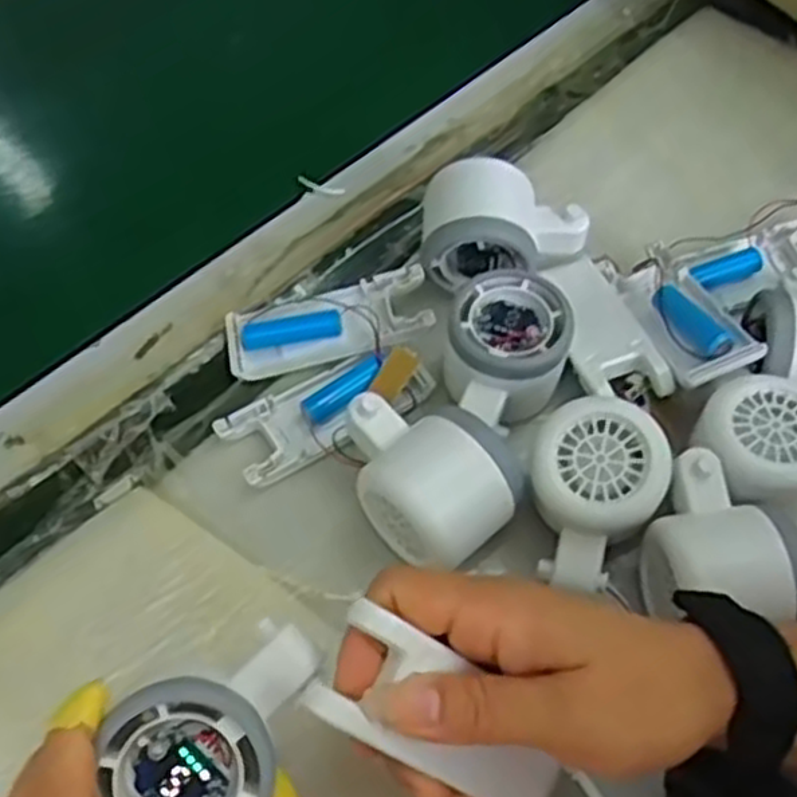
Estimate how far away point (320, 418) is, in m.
0.439
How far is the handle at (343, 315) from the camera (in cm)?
47.6
